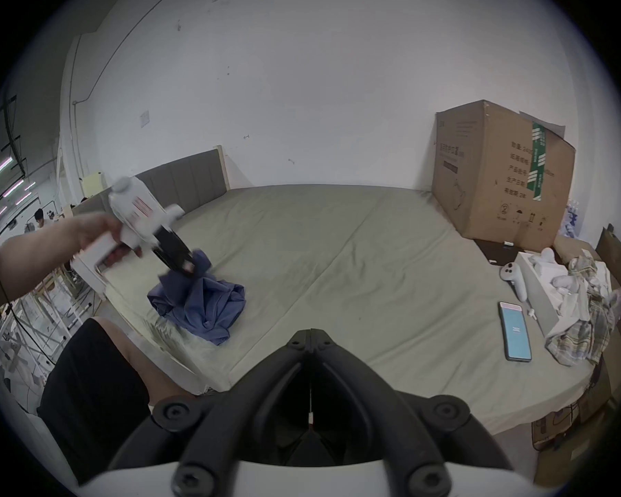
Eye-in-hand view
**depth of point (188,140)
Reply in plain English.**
The estimated depth of point (188,140) from the camera is 1.378 metres.

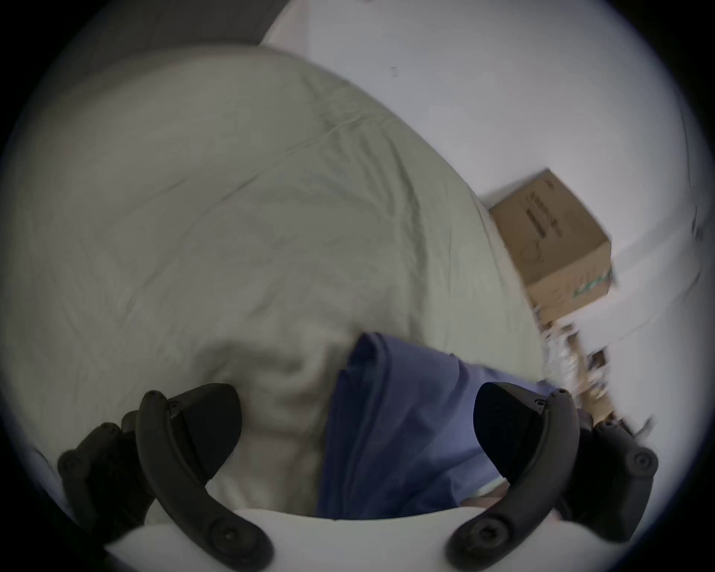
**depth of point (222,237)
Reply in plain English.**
The estimated depth of point (222,237) from the camera is 0.099 metres.

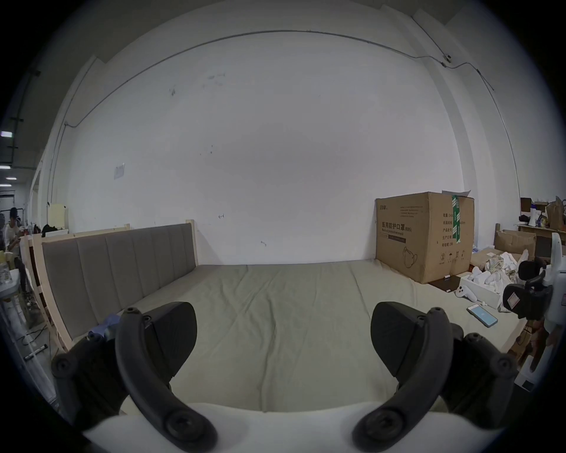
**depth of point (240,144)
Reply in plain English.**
The estimated depth of point (240,144) from the camera is 1.254 metres.

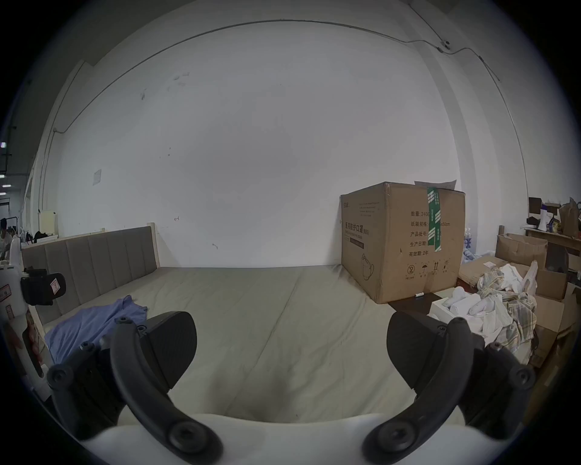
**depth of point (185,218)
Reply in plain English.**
The estimated depth of point (185,218) from the camera is 1.194 metres.

